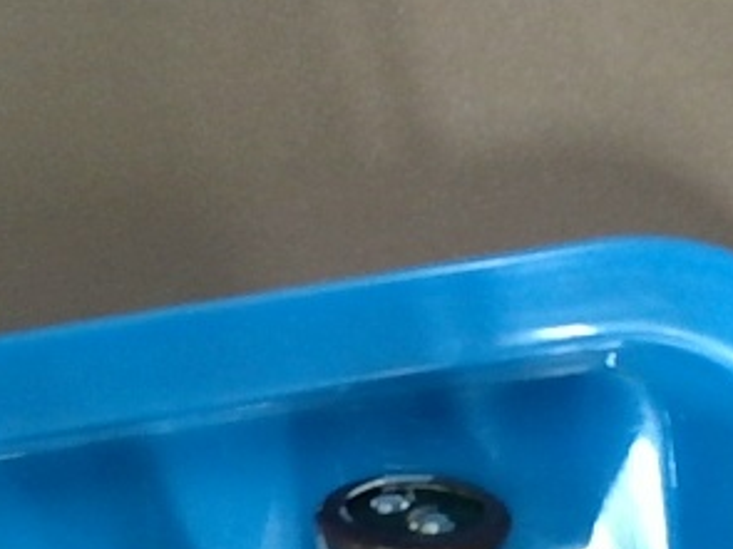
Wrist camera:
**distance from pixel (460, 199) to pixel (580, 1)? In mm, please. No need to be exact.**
roughly 34 millimeters

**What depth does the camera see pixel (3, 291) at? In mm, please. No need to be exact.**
roughly 160 millimeters

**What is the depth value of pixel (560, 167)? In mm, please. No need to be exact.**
roughly 152 millimeters

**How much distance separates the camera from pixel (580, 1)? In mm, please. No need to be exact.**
roughly 148 millimeters

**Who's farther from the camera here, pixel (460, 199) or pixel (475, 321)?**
pixel (460, 199)

